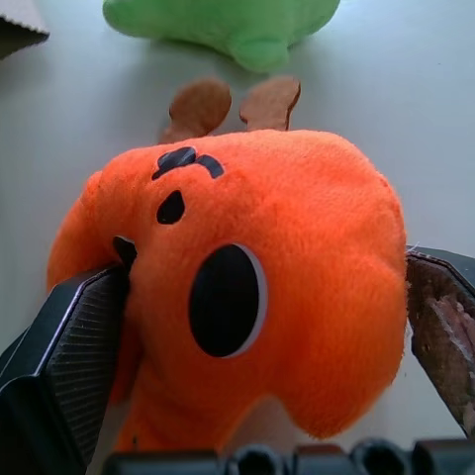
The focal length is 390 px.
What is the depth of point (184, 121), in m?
0.14
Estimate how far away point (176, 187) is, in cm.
8.2
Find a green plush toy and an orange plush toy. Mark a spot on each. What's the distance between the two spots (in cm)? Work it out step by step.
Green plush toy: at (254, 32), depth ≈ 16.0 cm
Orange plush toy: at (258, 239), depth ≈ 7.4 cm
Gap across the image ≈ 8.6 cm
Depth gap = 16.0 - 7.4 = 8.6 cm
Straight-line distance = sqrt(gap across the image^2 + depth gap^2) = sqrt(8.6^2 + 8.6^2) = 12.2 cm
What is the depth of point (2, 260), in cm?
12.3
